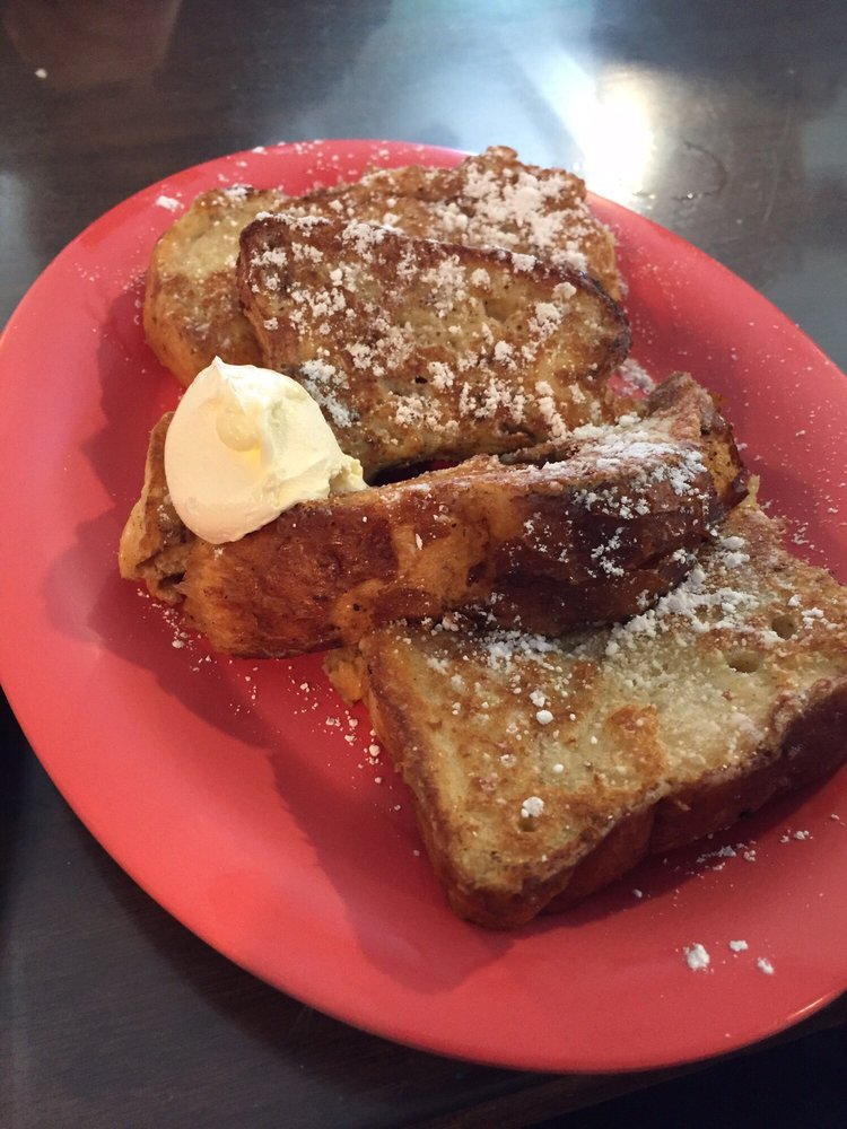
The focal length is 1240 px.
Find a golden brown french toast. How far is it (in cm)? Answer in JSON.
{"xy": [460, 536], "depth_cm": 25.2}
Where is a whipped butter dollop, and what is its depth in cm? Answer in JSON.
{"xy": [249, 452], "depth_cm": 24.5}
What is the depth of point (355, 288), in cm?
29.1
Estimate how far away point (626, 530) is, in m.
0.253
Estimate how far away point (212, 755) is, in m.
0.251
